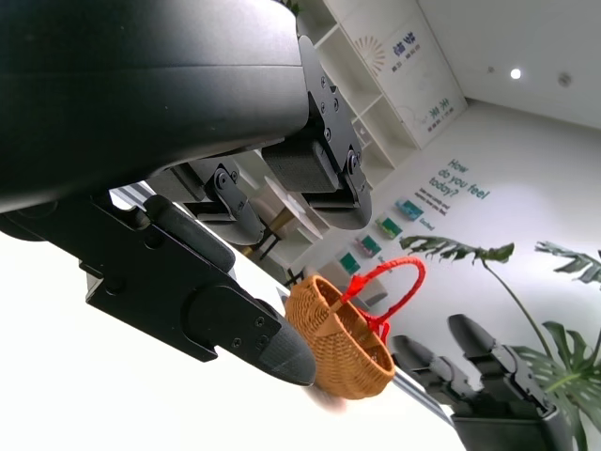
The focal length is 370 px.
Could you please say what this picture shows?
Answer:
A tilted view of a room shows black robotic fingers near a brown woven basket with a red handle on a white surface, with green leaves and a wall with writing in the background.
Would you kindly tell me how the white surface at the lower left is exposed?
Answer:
Very bright and overexposed
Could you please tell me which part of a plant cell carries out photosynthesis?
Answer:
The chloroplast
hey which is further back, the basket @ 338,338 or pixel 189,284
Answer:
Farther: the basket @ 338,338
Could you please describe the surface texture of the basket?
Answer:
The basket has a woven, wicker-like texture.
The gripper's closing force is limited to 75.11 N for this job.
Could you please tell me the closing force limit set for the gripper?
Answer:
The gripper's closing force limit is 75.11 N.
